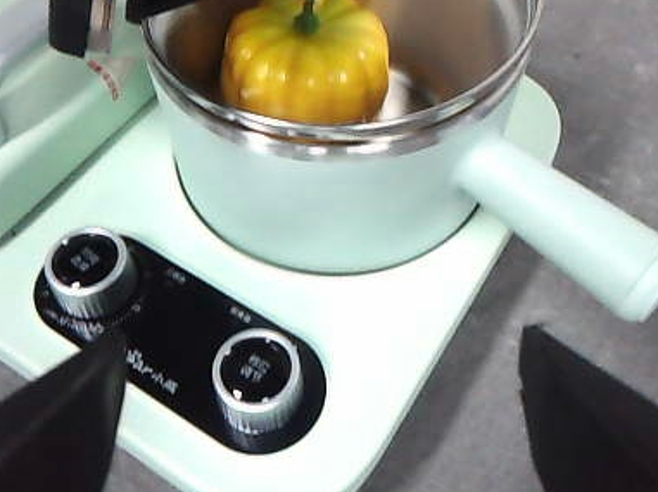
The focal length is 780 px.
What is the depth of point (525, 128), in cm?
38.8
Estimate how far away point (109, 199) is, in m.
0.357
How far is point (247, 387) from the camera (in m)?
0.282
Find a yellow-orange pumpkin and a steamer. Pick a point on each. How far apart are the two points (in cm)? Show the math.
Yellow-orange pumpkin: at (306, 59), depth ≈ 34.4 cm
Steamer: at (341, 209), depth ≈ 29.2 cm
Gap across the image ≈ 6.5 cm
Depth gap = 34.4 - 29.2 = 5.2 cm
Distance = √(gap across the image² + depth gap²) = √(6.5² + 5.2²) = 8.3 cm
